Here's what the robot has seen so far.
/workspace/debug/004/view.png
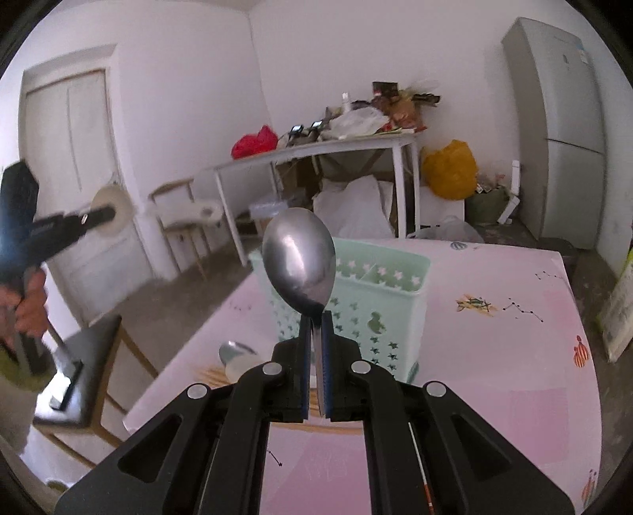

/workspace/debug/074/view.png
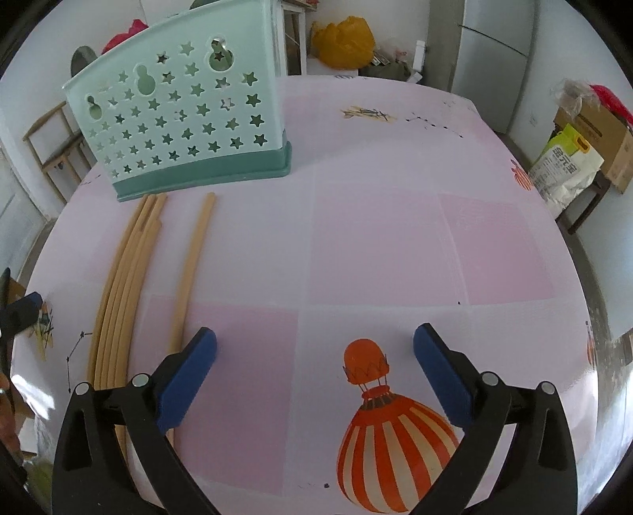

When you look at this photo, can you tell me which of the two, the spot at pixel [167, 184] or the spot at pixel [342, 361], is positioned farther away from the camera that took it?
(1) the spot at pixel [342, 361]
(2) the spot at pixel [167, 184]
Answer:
(2)
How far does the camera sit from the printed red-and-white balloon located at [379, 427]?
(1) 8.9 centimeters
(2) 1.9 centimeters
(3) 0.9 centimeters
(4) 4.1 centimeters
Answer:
(1)
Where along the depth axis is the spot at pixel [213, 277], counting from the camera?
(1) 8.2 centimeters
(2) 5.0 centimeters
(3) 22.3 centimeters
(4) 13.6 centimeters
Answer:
(4)
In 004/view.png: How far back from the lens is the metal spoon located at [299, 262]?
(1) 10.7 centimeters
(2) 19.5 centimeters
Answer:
(1)
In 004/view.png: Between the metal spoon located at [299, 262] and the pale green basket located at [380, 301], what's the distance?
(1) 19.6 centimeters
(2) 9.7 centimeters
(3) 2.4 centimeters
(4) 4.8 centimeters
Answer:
(2)
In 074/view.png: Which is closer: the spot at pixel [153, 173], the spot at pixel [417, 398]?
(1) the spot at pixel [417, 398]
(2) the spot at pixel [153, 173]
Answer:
(1)
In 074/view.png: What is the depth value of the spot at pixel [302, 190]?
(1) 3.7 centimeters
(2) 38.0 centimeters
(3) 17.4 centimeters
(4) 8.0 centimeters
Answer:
(3)
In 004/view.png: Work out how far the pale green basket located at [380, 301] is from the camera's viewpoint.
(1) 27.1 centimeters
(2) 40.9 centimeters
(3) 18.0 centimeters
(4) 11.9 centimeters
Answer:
(3)
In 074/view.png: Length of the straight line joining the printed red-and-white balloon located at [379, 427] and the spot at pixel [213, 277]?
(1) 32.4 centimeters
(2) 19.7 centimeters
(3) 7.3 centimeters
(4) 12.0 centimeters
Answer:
(4)
